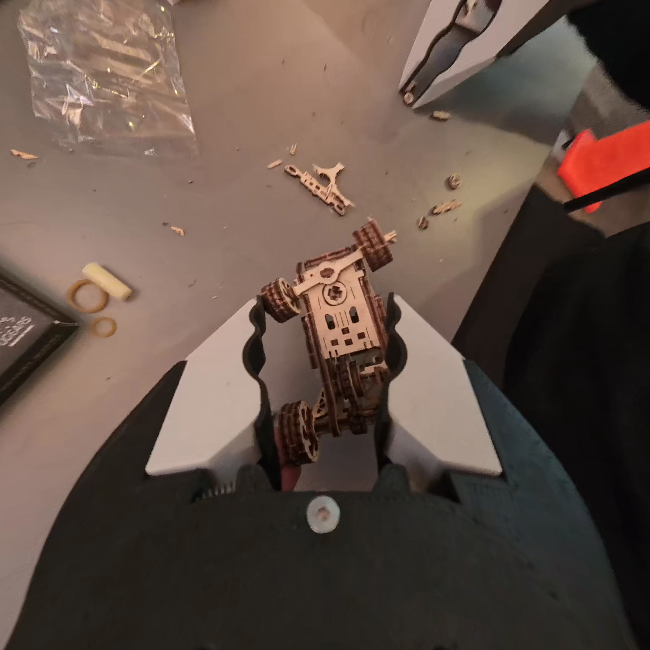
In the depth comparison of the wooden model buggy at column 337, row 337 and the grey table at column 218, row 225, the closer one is the wooden model buggy.
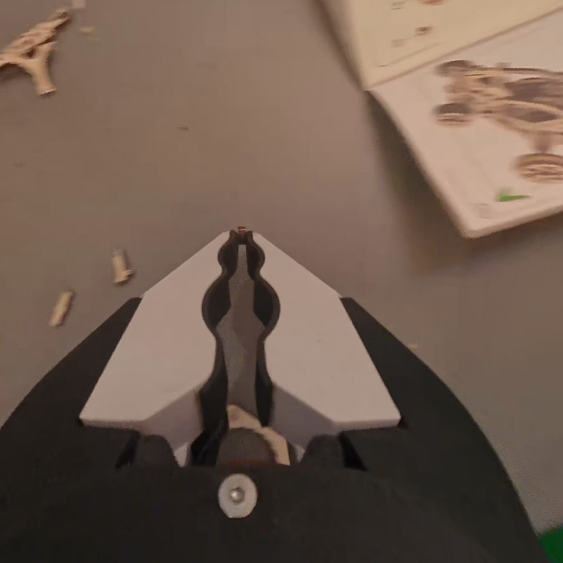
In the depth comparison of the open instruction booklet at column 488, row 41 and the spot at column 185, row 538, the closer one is the spot at column 185, row 538.
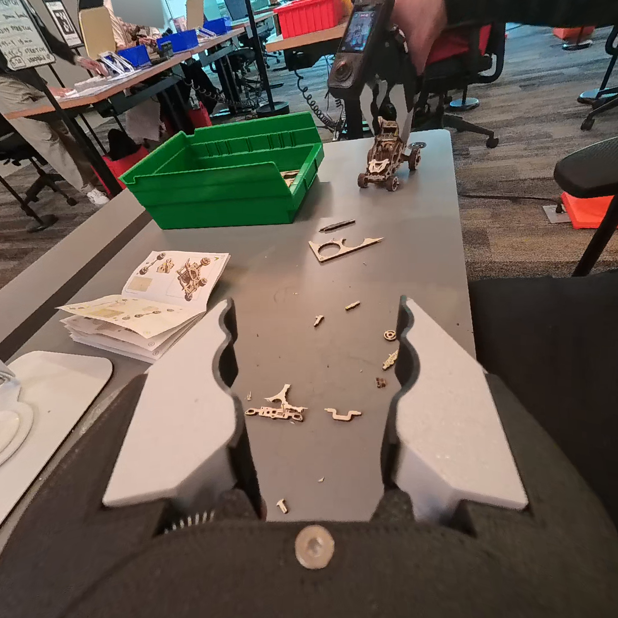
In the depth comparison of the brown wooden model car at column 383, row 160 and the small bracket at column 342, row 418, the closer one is the small bracket.
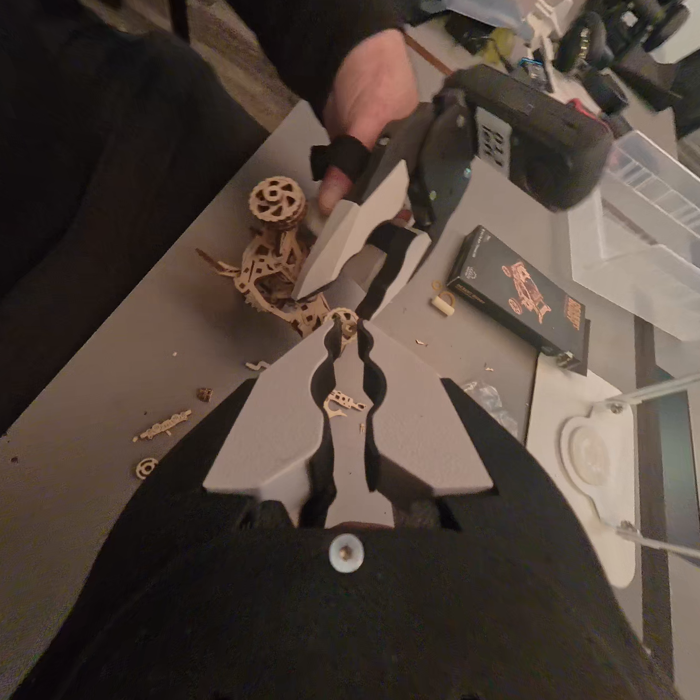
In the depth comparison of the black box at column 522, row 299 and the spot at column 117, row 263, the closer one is the spot at column 117, row 263.
